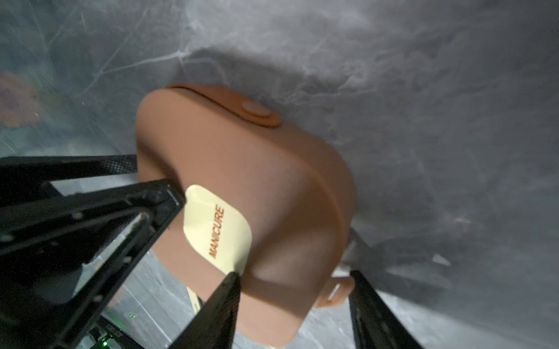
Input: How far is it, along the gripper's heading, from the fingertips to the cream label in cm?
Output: 0.6 centimeters.
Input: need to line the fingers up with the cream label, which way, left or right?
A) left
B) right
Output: A
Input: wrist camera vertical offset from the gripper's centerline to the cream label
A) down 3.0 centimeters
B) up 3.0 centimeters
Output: B
